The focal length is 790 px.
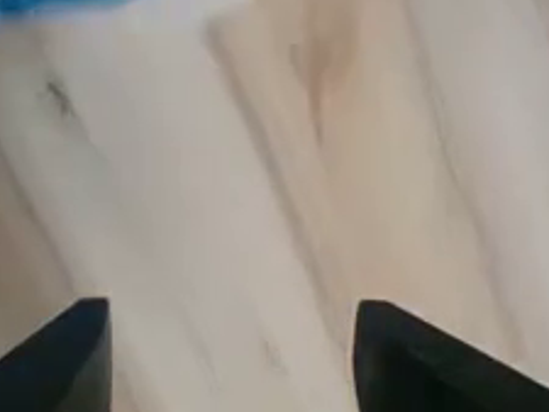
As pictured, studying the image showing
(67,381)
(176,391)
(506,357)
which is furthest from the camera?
(506,357)

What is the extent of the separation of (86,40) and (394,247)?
0.113 metres

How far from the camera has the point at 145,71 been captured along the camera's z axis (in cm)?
21.9

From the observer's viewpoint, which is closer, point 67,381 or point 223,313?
point 67,381

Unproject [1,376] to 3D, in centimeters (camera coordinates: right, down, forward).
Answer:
(-2.7, 1.7, 7.5)

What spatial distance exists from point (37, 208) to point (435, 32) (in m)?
0.132

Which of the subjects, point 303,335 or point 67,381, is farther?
point 303,335

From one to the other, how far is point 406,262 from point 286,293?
4.0 cm

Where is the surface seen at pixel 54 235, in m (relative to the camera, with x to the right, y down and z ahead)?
(-0.062, 0.008, 0.214)

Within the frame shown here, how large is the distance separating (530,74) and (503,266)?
0.063 meters

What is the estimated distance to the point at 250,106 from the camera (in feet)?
0.757

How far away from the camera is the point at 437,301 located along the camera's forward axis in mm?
259

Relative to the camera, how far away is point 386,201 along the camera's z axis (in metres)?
0.249

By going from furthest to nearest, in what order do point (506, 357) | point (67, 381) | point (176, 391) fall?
point (506, 357), point (176, 391), point (67, 381)

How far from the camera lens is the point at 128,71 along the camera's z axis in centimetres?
21.7

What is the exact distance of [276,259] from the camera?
238 mm

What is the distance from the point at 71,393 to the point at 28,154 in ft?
0.479

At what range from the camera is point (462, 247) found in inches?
10.26

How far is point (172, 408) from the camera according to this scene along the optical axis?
0.227 m

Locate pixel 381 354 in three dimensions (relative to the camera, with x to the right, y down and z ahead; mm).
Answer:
(12, 18, 96)

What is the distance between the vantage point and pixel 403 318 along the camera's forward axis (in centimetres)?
10.1

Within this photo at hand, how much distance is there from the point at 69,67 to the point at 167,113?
3.1cm

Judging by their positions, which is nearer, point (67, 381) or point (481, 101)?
point (67, 381)
